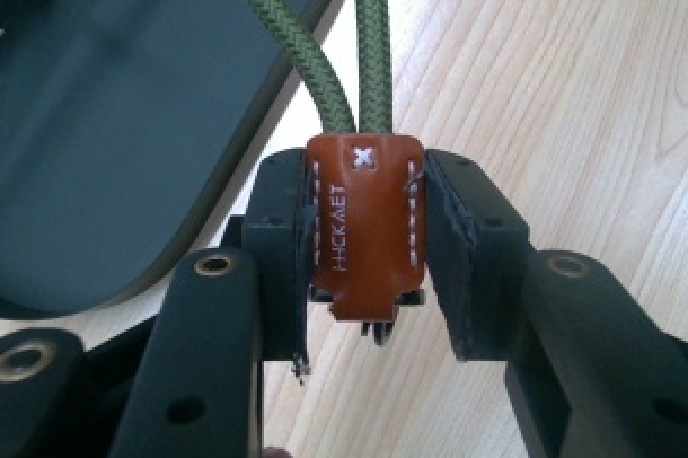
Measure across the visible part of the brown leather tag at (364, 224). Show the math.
Actual span: about 3.8 cm
Opposite edges: (364, 134), (364, 321)
Apparent span = 321 - 134 = 187 px
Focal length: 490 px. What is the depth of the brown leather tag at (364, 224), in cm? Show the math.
Distance = focal length * actual span / apparent span = 490 * 3.8 / 187 = 10.0 cm
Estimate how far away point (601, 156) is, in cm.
23.9
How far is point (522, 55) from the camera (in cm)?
24.9
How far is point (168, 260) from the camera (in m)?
0.230
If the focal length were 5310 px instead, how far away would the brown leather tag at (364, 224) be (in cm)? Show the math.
Distance = focal length * actual span / apparent span = 5310 * 3.8 / 187 = 107.9 cm
